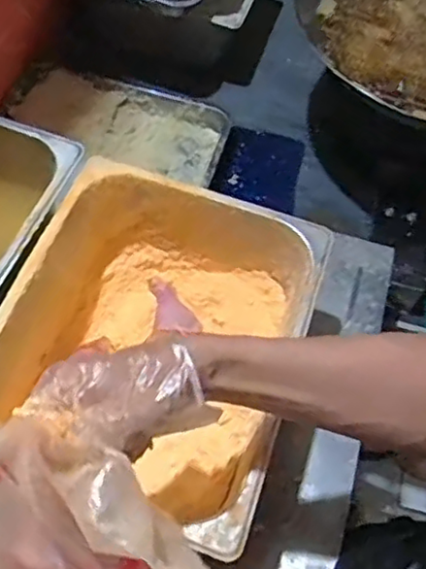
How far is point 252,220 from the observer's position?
650mm

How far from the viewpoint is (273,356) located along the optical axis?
449mm

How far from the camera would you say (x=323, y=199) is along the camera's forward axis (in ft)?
3.48

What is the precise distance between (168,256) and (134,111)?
47.0 centimetres

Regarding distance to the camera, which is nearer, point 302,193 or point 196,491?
point 196,491

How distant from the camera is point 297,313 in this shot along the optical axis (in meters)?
0.61

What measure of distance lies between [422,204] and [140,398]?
0.89 m

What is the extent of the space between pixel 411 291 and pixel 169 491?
1.736ft

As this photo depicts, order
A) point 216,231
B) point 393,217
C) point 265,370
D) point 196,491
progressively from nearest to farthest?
1. point 265,370
2. point 196,491
3. point 216,231
4. point 393,217

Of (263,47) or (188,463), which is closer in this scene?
(188,463)

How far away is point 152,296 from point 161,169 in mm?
413

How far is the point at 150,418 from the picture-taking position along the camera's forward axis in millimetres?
407

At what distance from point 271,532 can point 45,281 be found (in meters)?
0.32

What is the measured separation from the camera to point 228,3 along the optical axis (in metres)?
1.07

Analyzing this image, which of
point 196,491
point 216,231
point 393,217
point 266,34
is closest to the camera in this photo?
point 196,491

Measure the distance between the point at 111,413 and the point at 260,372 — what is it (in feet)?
0.35

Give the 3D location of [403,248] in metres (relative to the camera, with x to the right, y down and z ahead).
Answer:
(0.290, -0.057, 1.000)

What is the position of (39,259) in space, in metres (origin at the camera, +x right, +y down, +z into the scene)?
(-0.163, -0.024, 0.603)

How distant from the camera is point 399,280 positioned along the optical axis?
98.2 centimetres

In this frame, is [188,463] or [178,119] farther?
[178,119]

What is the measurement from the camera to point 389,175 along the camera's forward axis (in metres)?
1.11

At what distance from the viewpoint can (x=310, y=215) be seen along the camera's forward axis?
103.4cm

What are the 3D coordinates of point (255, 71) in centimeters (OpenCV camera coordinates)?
(7.6, -38.4, 115.3)
